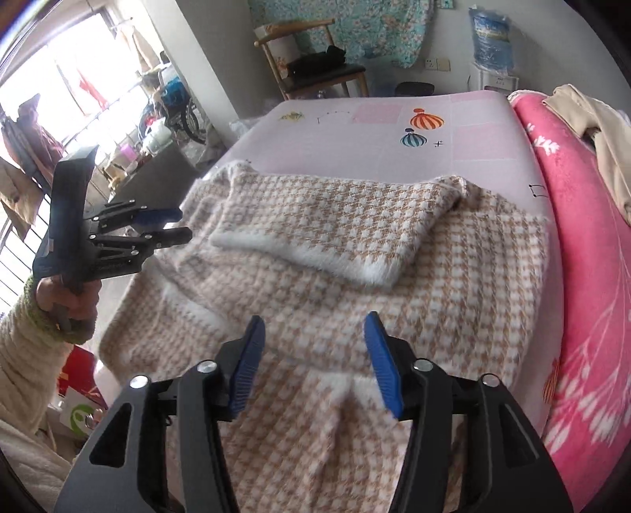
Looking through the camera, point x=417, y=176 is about 272 millimeters away.
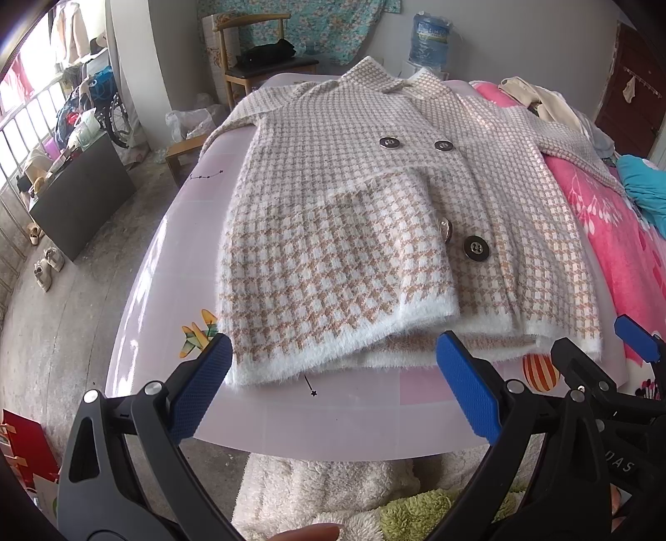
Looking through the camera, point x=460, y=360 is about 85 millimeters away.
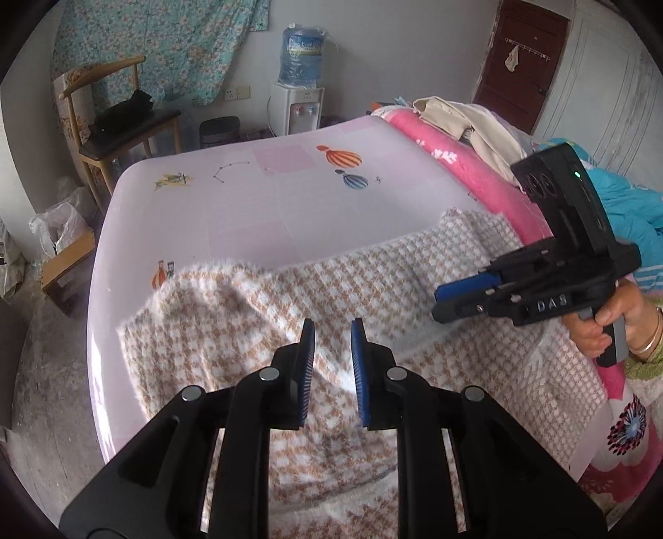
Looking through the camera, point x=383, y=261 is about 226 millimeters away.
